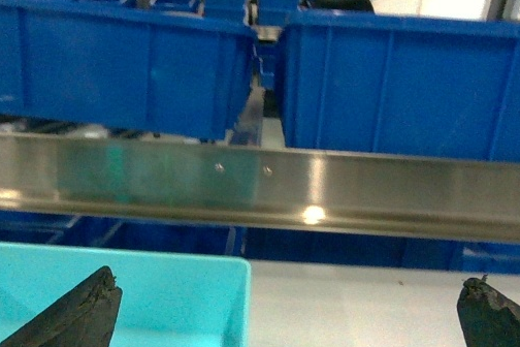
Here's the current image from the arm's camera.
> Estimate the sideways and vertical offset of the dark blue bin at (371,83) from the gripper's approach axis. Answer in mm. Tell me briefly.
Go 123 mm to the right and 62 mm down.
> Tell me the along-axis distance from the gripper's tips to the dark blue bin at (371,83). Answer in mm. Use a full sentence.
Along the tool axis, the dark blue bin at (371,83) sits beyond the tool tip by 389 mm.
